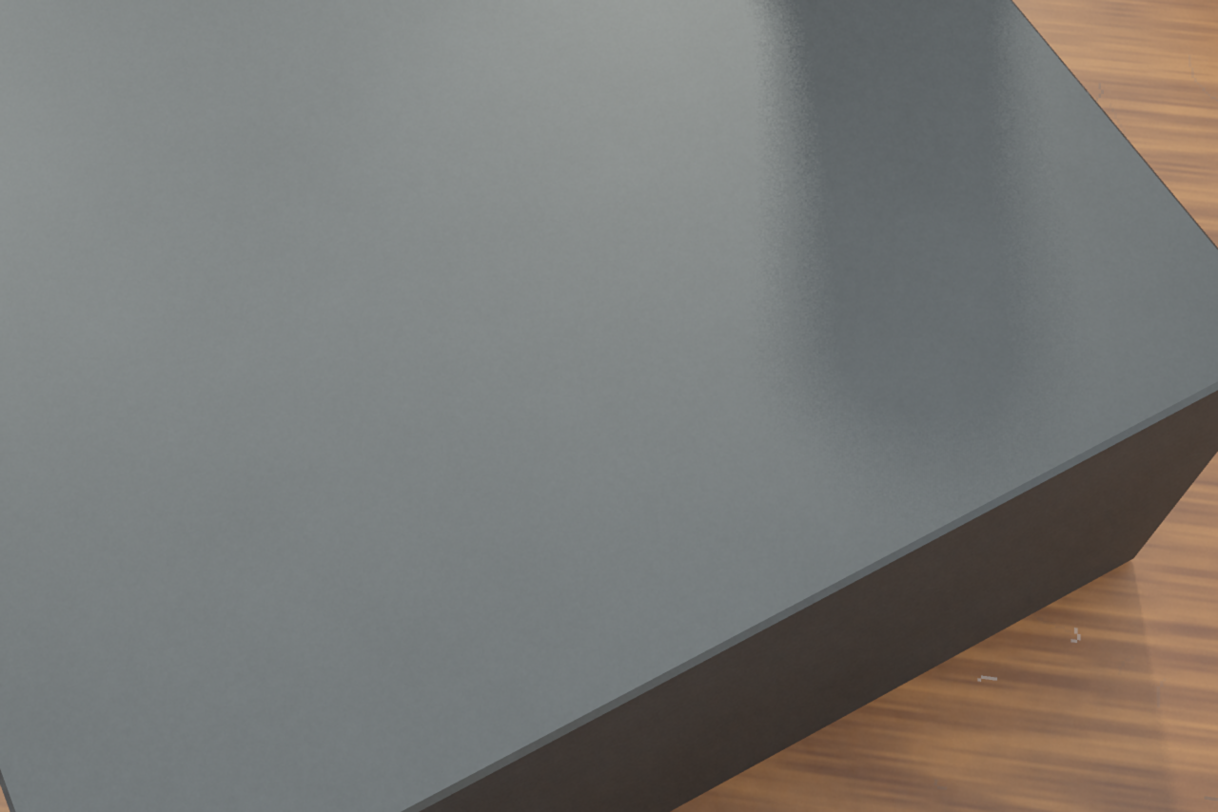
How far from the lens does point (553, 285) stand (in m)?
0.214

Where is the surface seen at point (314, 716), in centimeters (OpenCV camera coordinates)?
(-3.5, 3.7, 18.8)

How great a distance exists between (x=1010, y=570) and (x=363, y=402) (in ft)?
0.326

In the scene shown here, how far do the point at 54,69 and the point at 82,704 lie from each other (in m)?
0.096

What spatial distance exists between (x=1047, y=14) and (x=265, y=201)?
0.188 metres

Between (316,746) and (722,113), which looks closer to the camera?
(316,746)

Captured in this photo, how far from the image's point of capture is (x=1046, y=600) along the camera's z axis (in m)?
0.271

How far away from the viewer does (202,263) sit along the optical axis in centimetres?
21.6

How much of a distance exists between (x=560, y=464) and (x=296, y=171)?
0.059 metres

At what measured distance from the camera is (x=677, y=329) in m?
0.210

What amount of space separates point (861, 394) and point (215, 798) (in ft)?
0.308

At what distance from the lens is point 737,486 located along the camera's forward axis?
20.0 cm

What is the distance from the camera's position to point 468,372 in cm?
20.8

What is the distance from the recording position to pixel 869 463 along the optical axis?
201 millimetres

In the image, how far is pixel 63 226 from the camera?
21.9cm

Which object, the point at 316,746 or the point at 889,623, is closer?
the point at 316,746

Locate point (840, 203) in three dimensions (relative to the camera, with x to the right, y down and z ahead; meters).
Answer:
(0.032, -0.028, 0.218)

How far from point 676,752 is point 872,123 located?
9.4 cm

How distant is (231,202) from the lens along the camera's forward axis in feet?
0.723

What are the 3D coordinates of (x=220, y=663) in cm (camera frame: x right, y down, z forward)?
(-4.7, 3.1, 19.1)

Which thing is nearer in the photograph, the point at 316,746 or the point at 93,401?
the point at 316,746
